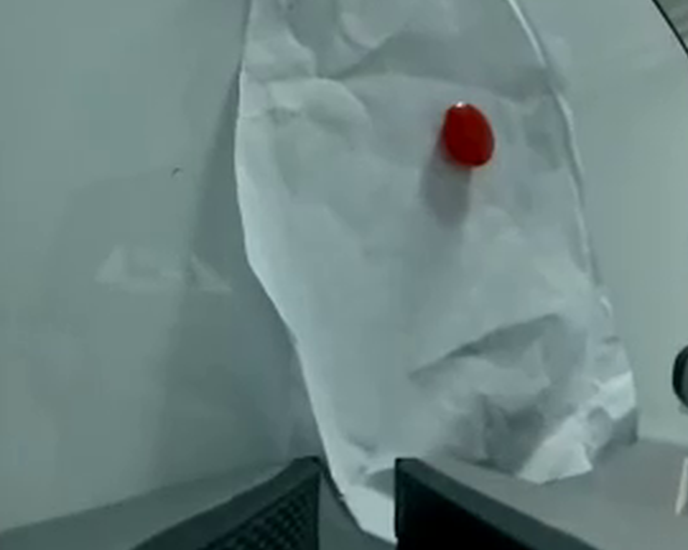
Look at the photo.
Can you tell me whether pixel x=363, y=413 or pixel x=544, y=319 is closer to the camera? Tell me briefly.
Pixel x=363, y=413 is nearer.

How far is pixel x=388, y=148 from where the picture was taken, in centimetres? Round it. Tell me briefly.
That's 14 centimetres.

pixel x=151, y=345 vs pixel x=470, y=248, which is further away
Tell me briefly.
Pixel x=470, y=248 is further away.

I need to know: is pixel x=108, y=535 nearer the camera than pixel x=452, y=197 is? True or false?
True.

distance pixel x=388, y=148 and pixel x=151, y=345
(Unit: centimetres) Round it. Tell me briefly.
I'd say 11 centimetres.

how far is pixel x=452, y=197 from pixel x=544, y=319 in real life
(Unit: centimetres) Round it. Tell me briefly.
Roughly 8 centimetres.

